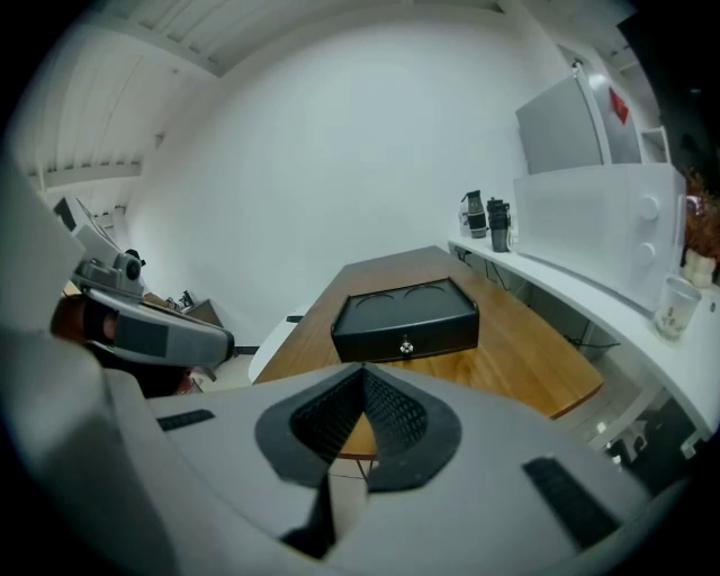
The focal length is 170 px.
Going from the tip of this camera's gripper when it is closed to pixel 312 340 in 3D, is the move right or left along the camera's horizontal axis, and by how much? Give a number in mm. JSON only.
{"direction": "left", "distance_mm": 116}

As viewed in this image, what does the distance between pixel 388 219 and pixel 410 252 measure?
0.753 feet

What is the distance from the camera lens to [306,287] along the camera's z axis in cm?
119.8

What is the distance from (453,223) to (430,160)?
0.39m

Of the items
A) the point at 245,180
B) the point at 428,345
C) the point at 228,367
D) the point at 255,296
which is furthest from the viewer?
the point at 228,367

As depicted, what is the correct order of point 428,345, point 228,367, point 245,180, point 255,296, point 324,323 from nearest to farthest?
point 428,345 < point 324,323 < point 245,180 < point 255,296 < point 228,367

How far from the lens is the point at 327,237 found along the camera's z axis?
3.430ft

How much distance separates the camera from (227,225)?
43.66 inches

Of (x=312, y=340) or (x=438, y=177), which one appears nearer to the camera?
(x=312, y=340)

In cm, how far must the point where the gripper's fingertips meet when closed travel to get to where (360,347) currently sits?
17.6

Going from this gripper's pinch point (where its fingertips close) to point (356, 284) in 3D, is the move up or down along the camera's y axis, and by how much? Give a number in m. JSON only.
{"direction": "up", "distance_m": 0.050}

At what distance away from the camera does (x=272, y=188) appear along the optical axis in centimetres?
96.6

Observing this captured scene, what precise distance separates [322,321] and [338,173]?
861mm

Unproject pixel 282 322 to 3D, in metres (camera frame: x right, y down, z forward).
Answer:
(-0.544, 0.268, 1.087)

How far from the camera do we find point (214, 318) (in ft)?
4.84

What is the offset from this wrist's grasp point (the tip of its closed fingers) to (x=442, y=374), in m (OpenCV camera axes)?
(0.127, 0.083, 0.116)

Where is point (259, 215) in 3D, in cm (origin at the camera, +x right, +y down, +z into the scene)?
(-72.7, -48.0, 104.6)

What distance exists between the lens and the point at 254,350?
1.58 metres

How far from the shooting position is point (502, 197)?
78.8cm

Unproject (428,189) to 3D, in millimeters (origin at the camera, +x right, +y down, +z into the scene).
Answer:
(374, -535, 861)

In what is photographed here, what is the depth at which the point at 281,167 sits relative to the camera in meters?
0.91

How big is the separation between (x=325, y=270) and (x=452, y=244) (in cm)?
81.0

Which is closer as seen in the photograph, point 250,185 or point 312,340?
point 312,340

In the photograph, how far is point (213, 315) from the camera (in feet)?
4.82

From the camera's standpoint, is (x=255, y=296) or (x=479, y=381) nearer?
(x=479, y=381)

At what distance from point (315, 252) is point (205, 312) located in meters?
1.45

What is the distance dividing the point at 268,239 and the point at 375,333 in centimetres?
115.7
